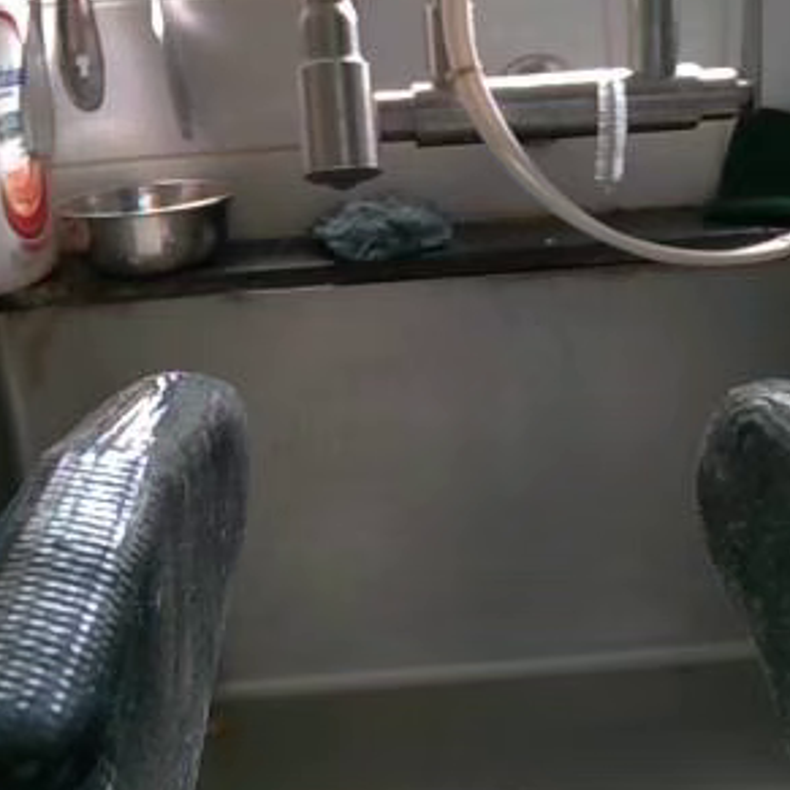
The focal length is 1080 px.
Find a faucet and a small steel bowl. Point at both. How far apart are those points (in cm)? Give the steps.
Faucet: pixel (552, 107), depth ≈ 51.0 cm
Small steel bowl: pixel (156, 229), depth ≈ 51.7 cm
Offset across the image ≈ 19.7 cm
Depth offset = 51.7 - 51.0 = 0.7 cm
Total distance = sqrt(offset across the image^2 + depth offset^2) = sqrt(19.7^2 + 0.7^2) = 19.7 cm
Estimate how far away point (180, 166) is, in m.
0.560
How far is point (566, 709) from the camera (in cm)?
55.3
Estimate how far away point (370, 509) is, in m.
0.553
